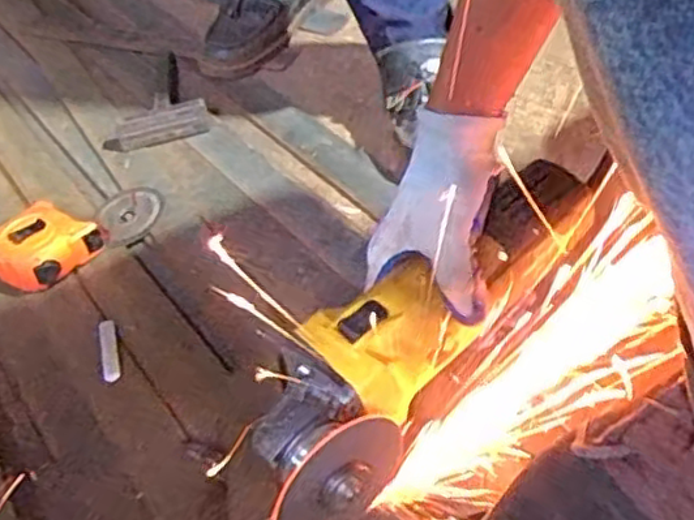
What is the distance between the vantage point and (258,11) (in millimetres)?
938

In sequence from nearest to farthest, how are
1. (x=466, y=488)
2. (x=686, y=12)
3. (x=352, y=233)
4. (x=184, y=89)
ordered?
(x=686, y=12), (x=466, y=488), (x=352, y=233), (x=184, y=89)

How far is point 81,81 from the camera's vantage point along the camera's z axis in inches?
40.44

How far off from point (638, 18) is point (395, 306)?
0.252m

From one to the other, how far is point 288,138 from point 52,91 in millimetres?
385

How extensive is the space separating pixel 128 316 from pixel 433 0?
411mm

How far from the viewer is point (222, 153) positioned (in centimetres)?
83.8

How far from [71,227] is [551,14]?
1.579 feet

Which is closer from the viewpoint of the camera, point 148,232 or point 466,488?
point 466,488

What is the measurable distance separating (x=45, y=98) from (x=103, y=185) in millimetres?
261

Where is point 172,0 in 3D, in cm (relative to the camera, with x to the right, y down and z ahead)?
(-25.5, -38.2, 113.1)

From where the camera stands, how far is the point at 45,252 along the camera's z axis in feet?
2.369

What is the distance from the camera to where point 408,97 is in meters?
0.755

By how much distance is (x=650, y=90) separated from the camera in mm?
250

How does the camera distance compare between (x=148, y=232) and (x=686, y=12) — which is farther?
(x=148, y=232)

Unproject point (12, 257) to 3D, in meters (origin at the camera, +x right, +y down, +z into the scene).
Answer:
(-0.300, -0.005, 0.716)

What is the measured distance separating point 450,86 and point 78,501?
1.209 feet

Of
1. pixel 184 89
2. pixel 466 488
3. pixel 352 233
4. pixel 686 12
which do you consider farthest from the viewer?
pixel 184 89

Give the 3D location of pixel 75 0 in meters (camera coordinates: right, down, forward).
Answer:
(-0.438, -0.420, 1.244)

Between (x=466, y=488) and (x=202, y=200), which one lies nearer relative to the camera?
(x=466, y=488)

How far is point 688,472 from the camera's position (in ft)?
1.219

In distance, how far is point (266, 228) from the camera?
73.6cm

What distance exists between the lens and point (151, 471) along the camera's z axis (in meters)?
0.573
